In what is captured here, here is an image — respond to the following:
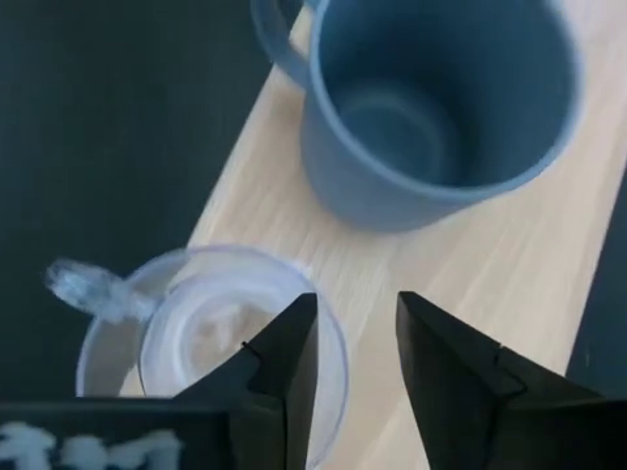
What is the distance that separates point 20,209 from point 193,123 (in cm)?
10.7

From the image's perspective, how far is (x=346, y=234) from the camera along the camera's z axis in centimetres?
21.0

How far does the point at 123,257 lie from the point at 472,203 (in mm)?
189

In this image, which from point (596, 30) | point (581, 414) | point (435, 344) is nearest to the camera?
point (581, 414)

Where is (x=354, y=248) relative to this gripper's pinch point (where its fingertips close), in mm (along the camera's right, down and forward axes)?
(9, -12, 99)

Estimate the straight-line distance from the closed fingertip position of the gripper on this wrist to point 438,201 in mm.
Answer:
42

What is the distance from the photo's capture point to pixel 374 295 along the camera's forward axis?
0.205 m

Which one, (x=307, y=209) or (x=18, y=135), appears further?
(x=18, y=135)

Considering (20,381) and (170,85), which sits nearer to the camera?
(20,381)

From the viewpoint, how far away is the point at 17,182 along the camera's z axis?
23.8 cm

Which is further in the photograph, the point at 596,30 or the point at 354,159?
the point at 596,30

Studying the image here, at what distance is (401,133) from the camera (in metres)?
0.220

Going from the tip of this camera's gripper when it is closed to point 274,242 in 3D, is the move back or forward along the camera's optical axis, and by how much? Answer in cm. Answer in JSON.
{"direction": "forward", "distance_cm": 9.7}

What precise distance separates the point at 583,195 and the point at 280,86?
17.3 centimetres

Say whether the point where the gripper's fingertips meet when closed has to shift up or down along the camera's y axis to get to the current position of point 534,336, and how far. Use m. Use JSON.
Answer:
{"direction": "down", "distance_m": 0.032}

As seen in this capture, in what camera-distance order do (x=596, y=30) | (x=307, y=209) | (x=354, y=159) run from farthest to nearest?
(x=596, y=30) → (x=307, y=209) → (x=354, y=159)

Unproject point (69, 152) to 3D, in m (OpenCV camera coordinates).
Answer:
(-0.140, -0.048, 0.243)

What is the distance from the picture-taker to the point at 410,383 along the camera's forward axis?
93 millimetres

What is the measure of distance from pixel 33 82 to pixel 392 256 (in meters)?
0.229

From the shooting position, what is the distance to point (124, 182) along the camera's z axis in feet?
0.800

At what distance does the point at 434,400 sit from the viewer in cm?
8.0

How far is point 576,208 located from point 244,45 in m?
0.215

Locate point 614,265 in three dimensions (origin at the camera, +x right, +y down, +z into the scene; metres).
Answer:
(0.191, 0.020, 0.267)

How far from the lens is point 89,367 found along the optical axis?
0.221m

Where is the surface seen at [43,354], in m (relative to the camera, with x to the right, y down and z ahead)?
(-0.143, 0.063, 0.224)

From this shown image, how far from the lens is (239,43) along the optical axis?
10.42 inches

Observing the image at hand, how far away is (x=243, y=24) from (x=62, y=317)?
0.667 ft
